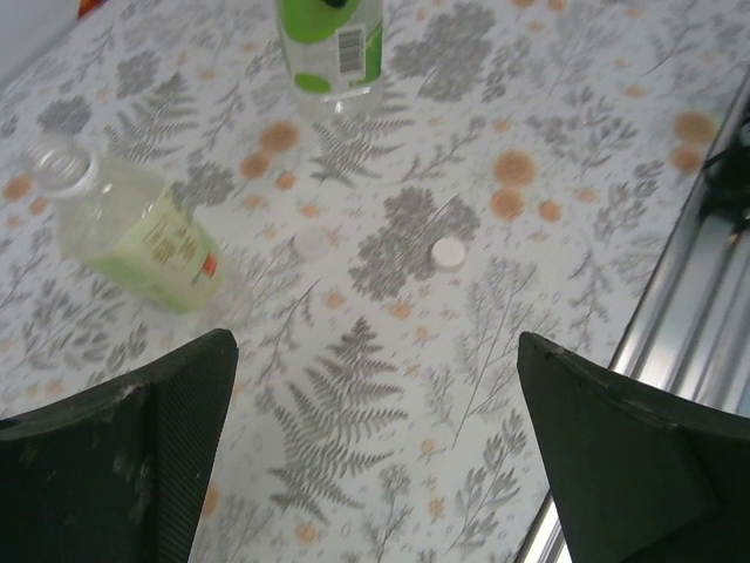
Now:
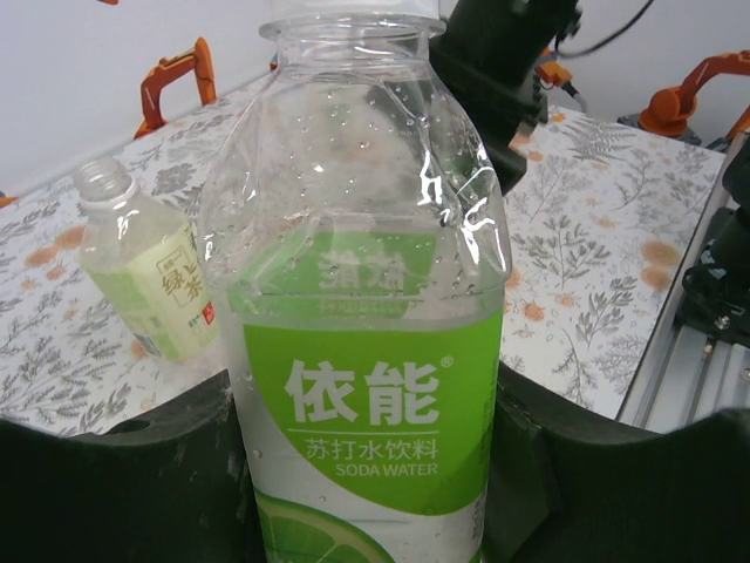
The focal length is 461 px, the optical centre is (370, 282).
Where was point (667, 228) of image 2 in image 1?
[705, 92]
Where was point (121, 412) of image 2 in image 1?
[143, 353]
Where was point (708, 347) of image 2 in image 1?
[733, 237]
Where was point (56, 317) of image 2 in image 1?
[54, 257]
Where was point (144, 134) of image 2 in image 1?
[89, 10]
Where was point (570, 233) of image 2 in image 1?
[592, 110]
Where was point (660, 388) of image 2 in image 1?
[676, 288]
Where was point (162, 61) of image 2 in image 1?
out of view
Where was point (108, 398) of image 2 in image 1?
[127, 339]
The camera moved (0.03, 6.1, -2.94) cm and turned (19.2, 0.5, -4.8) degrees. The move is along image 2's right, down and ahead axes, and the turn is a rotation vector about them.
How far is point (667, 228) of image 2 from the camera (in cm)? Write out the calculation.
Match in image 1: (705, 92)
Lens distortion: small
Corrected for the turn = (705, 92) rotated by (-19.2, -0.5, 4.8) degrees = (685, 282)
Shift in y = 282 - 228 = 54 px
Pixels from centre = 282 - 282 = 0 px
Depth = (focal length * move down - pixels from centre * move ahead) / shift = (461 * 6.1 - 0 * (-2.94)) / 54 = (2812.1 - 0) / 54 = 2812.1 / 54 = 52.1 cm
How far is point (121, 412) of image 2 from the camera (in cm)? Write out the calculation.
Match in image 1: (143, 353)
Lens distortion: small
Corrected for the turn = (143, 353) rotated by (-19.2, -0.5, 4.8) degrees = (100, 504)
Shift in y = 504 - 412 = 92 px
Pixels from centre = 504 - 282 = 222 px
Depth = (focal length * move down - pixels from centre * move ahead) / shift = (461 * 6.1 - 222 * (-2.94)) / 92 = (2812.1 - (-652.68)) / 92 = 3464.78 / 92 = 37.7 cm
